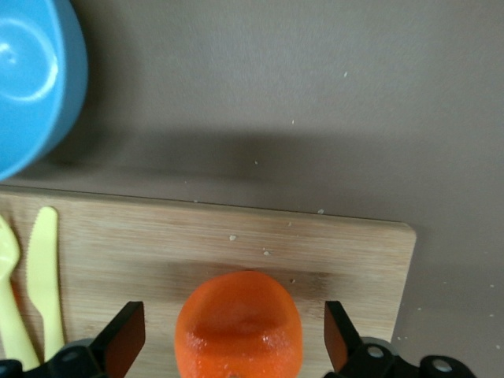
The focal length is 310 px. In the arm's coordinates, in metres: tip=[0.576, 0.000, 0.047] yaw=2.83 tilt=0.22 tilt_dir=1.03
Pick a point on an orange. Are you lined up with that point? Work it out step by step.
Orange: at (239, 326)
Where the gripper would land: (235, 307)
Gap right in the image ≈ 0.002 m
Gap up in the image ≈ 0.000 m
Image right, in the arm's axes = (cos(yaw), sin(yaw)) = (cos(2.83), sin(2.83)) = (-0.952, 0.307)
Image up, in the arm's axes = (-sin(yaw), cos(yaw)) = (-0.307, -0.952)
Move = gap right × image right + gap up × image up = 0.002 × (-0.952, 0.307) + 0.000 × (-0.307, -0.952) = (-0.002, 0.001) m
Target = tip + move = (0.576, 0.000) + (-0.002, 0.001) = (0.574, 0.001) m
Length of the move = √((-0.002)² + 0.001²) = 0.002 m
Lined up (within 0.02 m)? 0.002 < 0.02, so yes
